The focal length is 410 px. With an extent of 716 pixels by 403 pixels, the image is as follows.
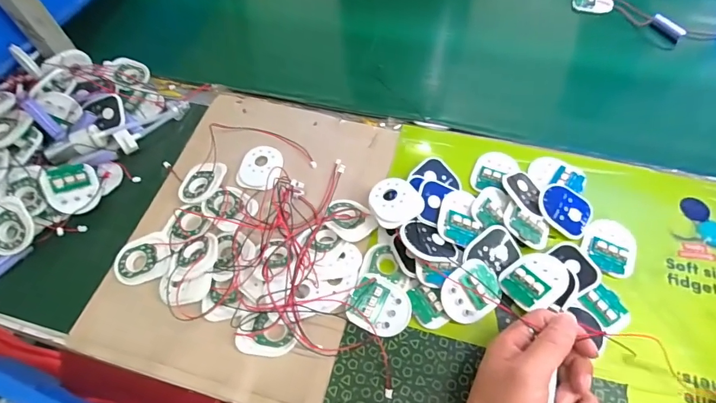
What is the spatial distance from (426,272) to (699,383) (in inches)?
9.77

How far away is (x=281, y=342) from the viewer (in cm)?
37.2

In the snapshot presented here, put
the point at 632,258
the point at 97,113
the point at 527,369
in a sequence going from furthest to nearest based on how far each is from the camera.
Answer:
the point at 97,113 > the point at 632,258 > the point at 527,369

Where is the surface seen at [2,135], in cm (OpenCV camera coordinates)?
(-39.5, -7.3, 45.4)

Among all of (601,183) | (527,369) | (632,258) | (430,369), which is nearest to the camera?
(527,369)

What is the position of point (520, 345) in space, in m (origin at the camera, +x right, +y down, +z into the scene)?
(0.124, 0.109, 0.310)

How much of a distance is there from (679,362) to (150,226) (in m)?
0.538

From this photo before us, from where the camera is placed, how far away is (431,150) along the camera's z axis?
0.472 metres

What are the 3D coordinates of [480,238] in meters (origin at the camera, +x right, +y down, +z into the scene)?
(0.118, 0.036, 0.393)

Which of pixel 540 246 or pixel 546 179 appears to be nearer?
pixel 540 246

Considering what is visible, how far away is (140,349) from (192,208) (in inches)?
5.86

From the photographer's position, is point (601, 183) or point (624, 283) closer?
point (624, 283)

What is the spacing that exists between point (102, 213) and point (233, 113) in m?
0.190

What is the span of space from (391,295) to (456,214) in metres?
0.100

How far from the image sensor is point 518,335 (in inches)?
12.48

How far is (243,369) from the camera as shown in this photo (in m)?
0.371

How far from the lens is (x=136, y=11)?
2.230 feet

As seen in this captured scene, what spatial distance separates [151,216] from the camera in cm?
46.3

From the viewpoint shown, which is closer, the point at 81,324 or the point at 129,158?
the point at 81,324

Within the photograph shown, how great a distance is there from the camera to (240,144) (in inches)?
19.06

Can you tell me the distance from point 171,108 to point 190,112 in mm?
25

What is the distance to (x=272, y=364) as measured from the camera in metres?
0.367

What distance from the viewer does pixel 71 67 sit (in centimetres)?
51.8
